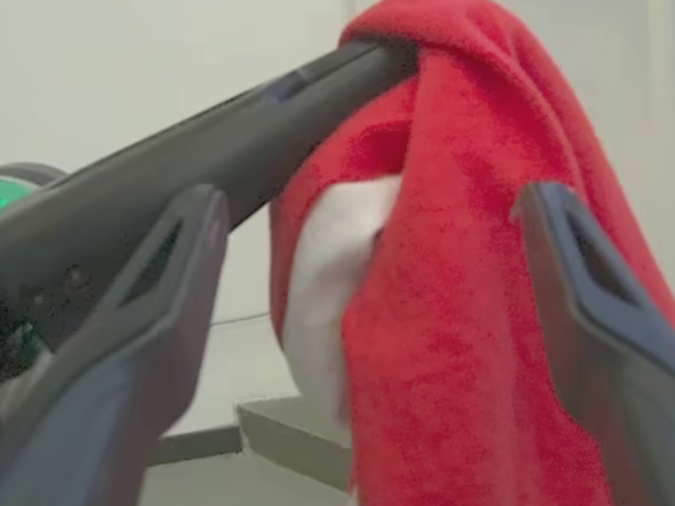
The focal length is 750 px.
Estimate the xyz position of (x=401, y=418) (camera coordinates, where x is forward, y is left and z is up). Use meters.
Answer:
(0.118, -0.010, -0.025)

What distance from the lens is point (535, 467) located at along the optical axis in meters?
0.129

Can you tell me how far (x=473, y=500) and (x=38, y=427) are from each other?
2.74 inches

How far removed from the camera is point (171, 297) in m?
0.086

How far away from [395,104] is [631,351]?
69 mm

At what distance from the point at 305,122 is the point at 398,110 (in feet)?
0.057

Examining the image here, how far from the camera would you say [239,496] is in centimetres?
108.3

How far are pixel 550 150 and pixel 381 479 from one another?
0.061m

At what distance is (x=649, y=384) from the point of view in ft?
0.257

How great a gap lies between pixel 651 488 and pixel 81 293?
96mm

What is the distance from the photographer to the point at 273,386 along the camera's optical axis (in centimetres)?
116.2

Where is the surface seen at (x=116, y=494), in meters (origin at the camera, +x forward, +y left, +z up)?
(0.074, 0.021, -0.022)

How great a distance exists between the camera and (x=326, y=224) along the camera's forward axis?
128 millimetres

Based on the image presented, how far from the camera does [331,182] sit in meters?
0.131

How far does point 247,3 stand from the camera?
925mm

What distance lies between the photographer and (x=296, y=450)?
110.2 cm

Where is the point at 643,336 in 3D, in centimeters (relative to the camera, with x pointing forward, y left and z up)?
(8.2, -3.3, -0.9)
